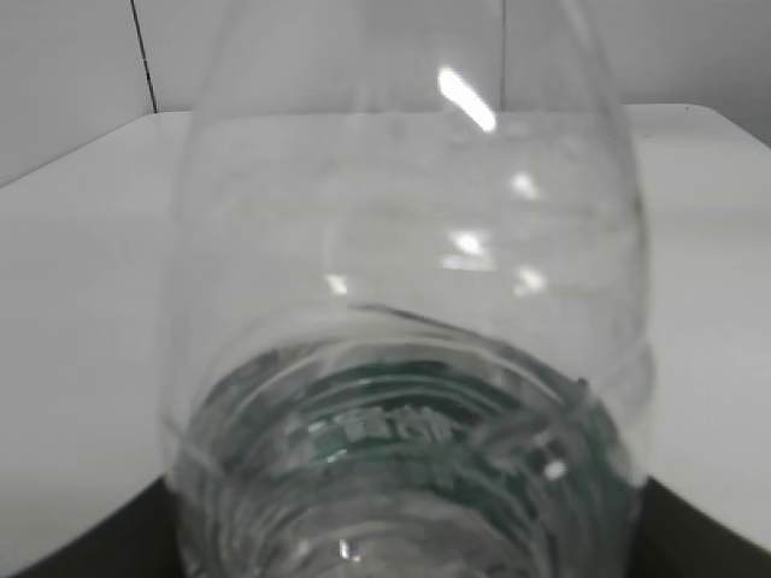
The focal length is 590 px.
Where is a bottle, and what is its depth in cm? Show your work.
Location: (416, 282)
Endpoints: (168, 288), (645, 288)
Span in pixels = 645 - 168 = 477 px
Real span ≈ 24.0 cm
Depth = focal length × real span / span in pixels = 590 × 24.0 / 477 = 29.7 cm
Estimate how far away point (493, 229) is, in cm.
35.4
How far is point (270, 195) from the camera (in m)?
0.40
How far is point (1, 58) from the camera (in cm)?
46.6
